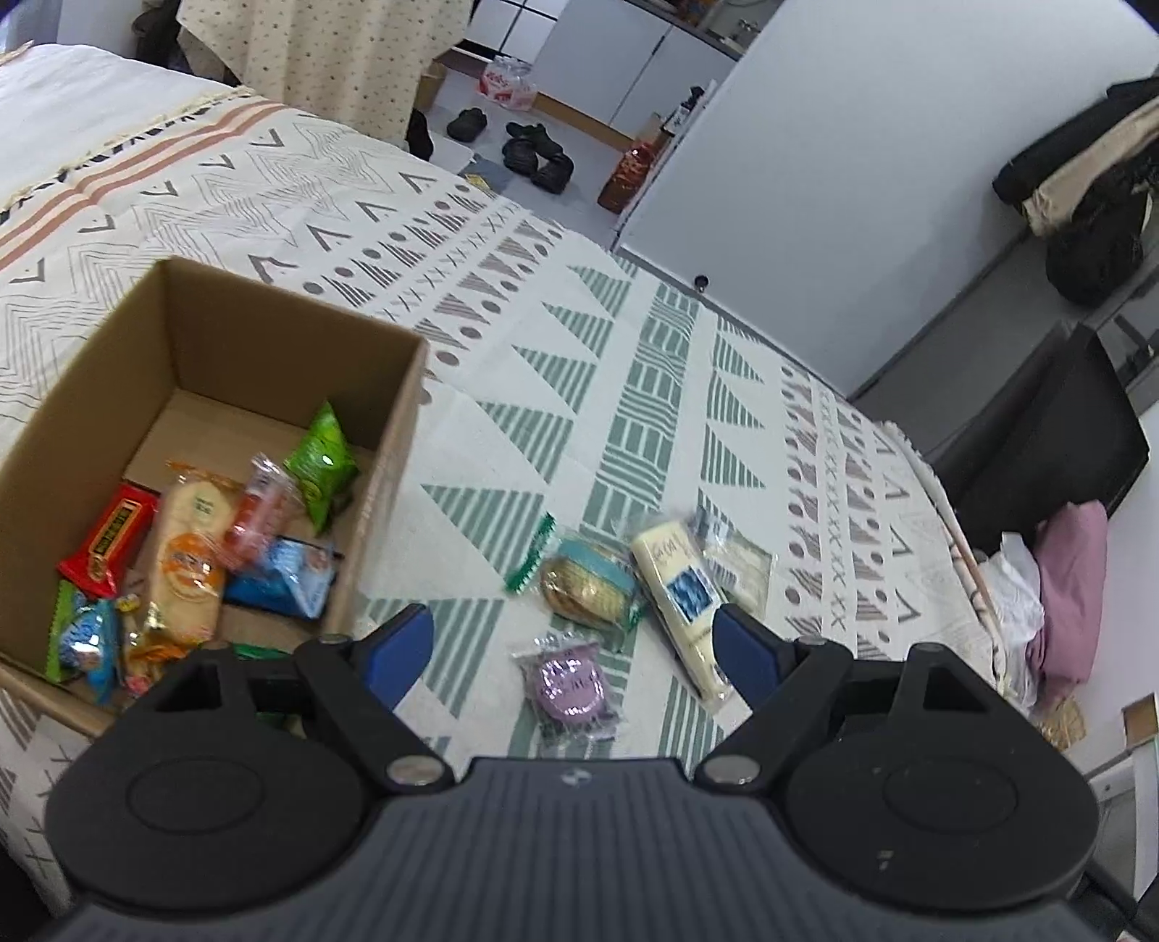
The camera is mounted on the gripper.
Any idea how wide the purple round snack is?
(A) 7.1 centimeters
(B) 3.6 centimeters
B
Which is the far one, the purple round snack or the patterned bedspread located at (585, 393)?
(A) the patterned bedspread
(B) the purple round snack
A
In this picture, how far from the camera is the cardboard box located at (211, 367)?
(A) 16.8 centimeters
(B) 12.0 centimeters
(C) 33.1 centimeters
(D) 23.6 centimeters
D
